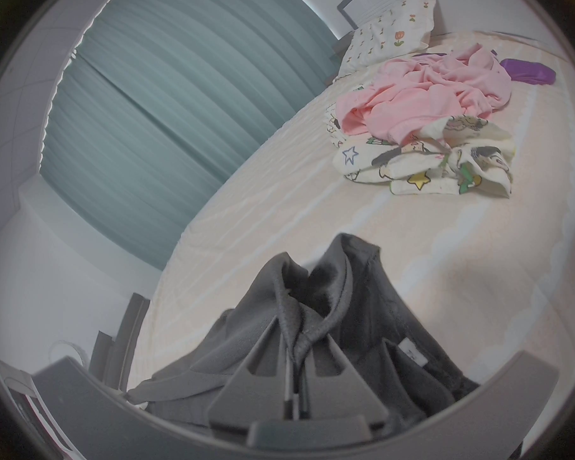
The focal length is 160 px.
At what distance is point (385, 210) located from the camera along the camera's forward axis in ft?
0.46

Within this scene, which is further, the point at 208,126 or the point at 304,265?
the point at 208,126

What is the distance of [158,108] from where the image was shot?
95.0 cm

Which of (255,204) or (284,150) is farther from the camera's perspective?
(284,150)

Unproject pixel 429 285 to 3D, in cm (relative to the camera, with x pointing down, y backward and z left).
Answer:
(3.7, -8.3, -9.3)

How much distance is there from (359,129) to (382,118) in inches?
2.20

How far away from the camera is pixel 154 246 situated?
5.927 feet

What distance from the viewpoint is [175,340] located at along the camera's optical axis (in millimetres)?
268

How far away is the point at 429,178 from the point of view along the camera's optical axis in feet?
0.38

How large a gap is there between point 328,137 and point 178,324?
21.33 inches

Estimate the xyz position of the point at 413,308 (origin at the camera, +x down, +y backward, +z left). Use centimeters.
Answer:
(5.1, -8.3, -8.1)

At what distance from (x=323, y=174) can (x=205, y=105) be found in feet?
4.64

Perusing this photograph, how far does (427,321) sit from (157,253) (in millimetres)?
2616

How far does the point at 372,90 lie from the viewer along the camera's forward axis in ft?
0.54

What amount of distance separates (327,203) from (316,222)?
0.098ft

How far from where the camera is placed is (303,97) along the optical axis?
3.762 feet

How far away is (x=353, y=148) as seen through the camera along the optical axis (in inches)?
6.79

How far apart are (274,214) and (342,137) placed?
0.17 m

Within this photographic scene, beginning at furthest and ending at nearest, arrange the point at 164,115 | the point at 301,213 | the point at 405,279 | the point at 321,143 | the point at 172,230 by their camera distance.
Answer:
the point at 172,230
the point at 164,115
the point at 321,143
the point at 301,213
the point at 405,279

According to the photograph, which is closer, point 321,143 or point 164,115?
point 321,143

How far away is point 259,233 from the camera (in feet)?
0.93

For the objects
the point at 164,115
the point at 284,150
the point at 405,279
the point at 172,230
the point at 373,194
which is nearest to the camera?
the point at 405,279

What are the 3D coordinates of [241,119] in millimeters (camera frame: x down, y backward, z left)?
(-911, -1171, 382)
